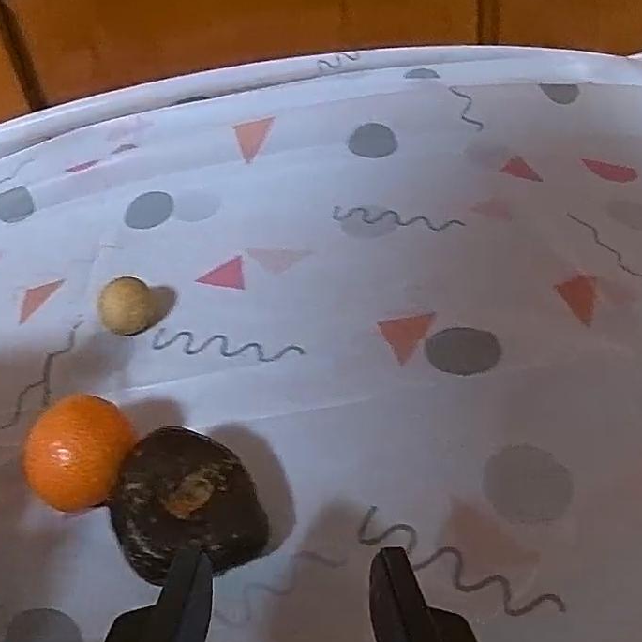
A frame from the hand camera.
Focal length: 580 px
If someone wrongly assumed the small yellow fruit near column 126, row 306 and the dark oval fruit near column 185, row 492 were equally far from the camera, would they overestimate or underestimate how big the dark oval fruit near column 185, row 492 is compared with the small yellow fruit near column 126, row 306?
Overestimate
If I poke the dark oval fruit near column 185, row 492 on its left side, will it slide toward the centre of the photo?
Yes
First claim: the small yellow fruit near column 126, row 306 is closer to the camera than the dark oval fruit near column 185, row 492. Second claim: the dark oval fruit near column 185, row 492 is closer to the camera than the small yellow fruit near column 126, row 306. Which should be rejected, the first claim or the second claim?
The first claim
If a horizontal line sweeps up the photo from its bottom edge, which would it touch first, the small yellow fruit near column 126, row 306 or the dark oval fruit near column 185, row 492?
The dark oval fruit
